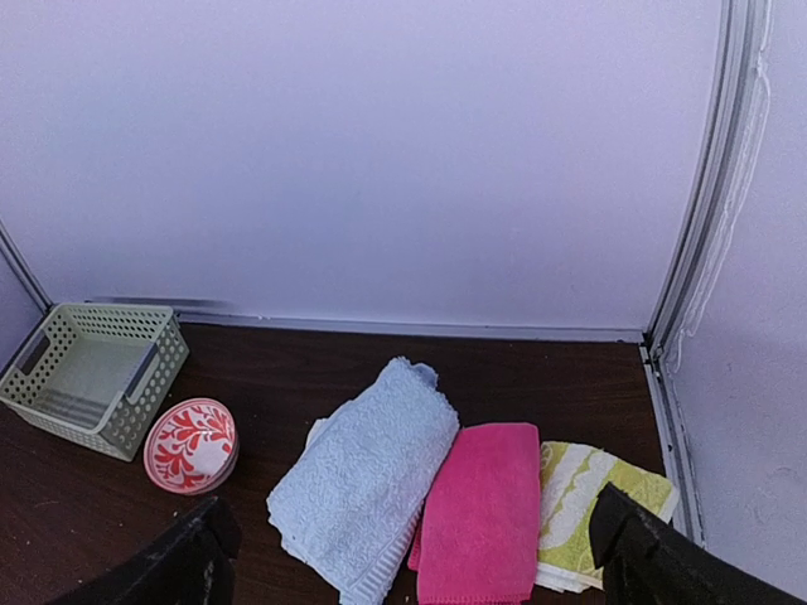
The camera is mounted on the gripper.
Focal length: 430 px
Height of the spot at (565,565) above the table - 0.042m.
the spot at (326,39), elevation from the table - 0.359m.
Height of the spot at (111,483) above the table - 0.000m.
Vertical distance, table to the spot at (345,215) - 0.159m.
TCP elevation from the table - 0.298m.
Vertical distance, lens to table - 0.400m.
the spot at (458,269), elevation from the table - 0.083m.
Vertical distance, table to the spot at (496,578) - 0.070m.
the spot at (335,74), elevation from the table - 0.322m.
